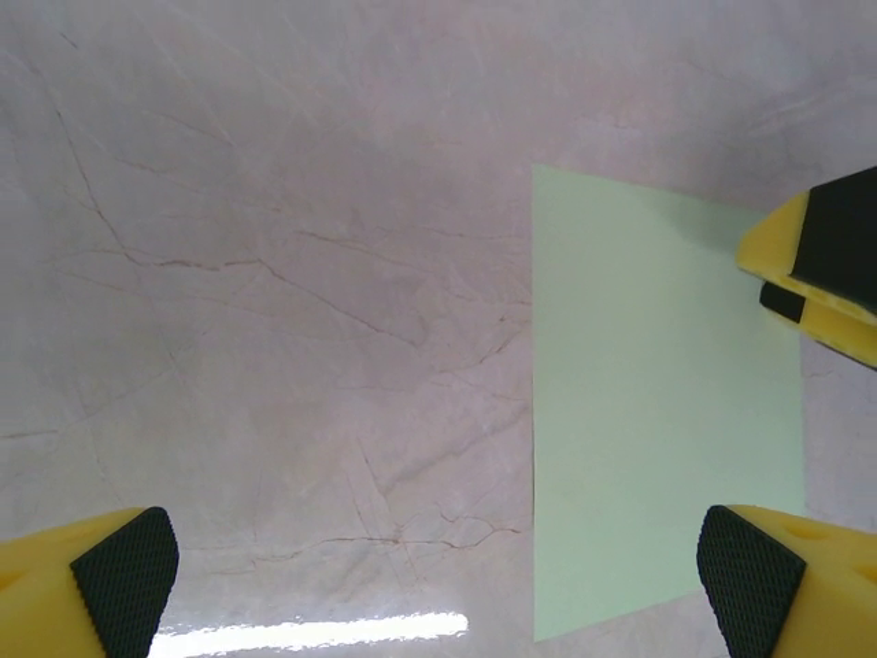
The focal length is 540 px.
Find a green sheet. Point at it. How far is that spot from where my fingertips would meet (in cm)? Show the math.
Where the fingertips would meet: at (435, 534), depth ~ 9.3 cm
Green sheet: at (668, 384), depth ~ 25.0 cm
Ahead = object depth - fingertip depth = 25.0 - 9.3 = 15.7 cm
Right of the fingertips ~ 11.0 cm
Down from the fingertips ~ -1.0 cm
Distance = sqrt(ahead**2 + right**2 + down**2) = sqrt(15.7**2 + 11.0**2 + (-1.0)**2) = 19.2 cm
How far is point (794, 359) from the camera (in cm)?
29.9
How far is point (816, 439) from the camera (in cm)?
30.6
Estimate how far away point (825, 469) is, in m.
0.309
